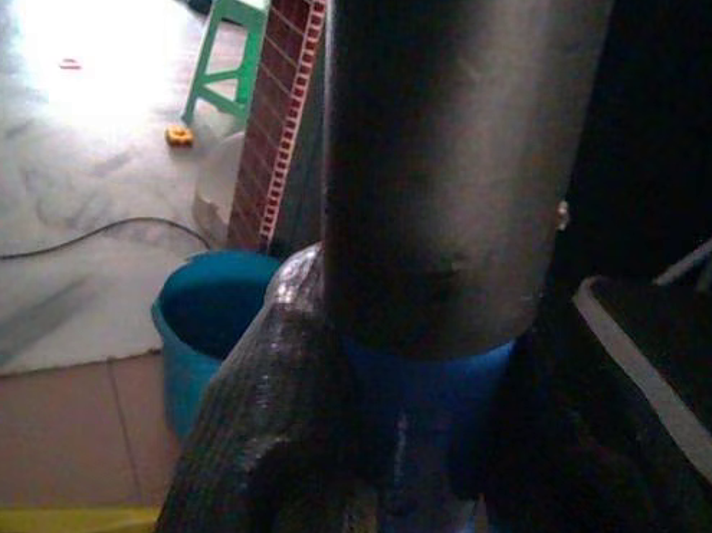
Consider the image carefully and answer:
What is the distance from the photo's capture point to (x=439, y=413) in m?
0.07

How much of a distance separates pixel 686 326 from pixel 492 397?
3.217ft

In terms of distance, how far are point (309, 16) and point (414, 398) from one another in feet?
2.93

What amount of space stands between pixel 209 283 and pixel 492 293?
956 millimetres

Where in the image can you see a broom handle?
(463,112)

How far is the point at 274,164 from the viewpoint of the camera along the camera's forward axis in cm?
100.5

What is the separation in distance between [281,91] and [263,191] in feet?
0.60

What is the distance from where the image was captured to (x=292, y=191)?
101.3 centimetres

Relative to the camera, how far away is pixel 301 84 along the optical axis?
2.987 feet

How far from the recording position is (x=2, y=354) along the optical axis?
1.01 m

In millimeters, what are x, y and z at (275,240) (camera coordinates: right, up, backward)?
(-148, 49, -1075)

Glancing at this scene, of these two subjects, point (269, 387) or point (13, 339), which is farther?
point (13, 339)

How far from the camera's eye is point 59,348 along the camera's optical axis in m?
1.05

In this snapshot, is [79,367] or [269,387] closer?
[269,387]

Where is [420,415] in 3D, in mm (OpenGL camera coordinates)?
(8, -17, -69)

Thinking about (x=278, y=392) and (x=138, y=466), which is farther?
(x=138, y=466)

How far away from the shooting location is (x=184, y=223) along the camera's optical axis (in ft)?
4.69

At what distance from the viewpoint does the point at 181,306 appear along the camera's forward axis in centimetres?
95.1
